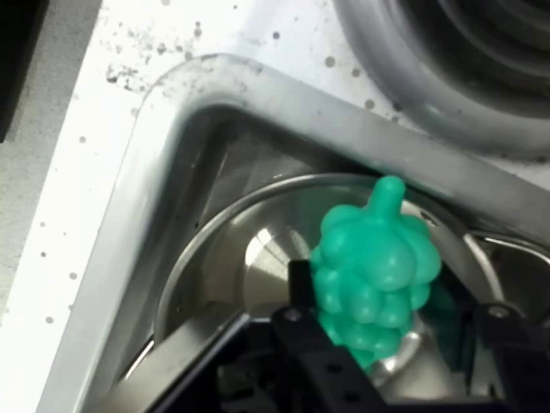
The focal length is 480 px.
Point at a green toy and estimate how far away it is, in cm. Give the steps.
Pixel: (375, 261)
Opposite edges: (317, 304), (431, 242)
Span in the image = sqrt((431 - 317)^2 + (304 - 242)^2) = 130 px
Real span: about 3.8 cm
Depth = focal length * real span / span in the image = 480 * 3.8 / 130 = 14.0 cm
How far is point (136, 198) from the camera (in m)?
0.167
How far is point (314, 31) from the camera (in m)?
0.158
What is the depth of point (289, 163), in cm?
17.5
